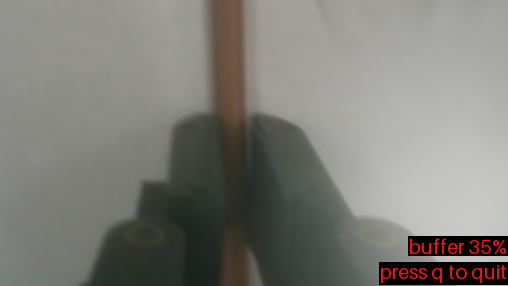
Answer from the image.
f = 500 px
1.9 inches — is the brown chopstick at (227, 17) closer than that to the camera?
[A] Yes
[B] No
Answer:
[B]
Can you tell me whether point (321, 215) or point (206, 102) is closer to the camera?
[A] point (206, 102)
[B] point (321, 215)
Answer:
[B]
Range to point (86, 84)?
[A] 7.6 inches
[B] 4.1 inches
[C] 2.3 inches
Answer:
[B]
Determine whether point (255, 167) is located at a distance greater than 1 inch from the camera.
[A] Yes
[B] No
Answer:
[A]
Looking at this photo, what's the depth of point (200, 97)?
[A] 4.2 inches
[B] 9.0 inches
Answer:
[A]
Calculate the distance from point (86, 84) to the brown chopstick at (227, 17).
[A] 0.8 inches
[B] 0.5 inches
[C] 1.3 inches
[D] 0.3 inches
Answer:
[C]
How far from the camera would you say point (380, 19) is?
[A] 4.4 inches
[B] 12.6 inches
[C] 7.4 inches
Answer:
[A]
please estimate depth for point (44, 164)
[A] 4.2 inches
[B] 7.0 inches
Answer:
[A]
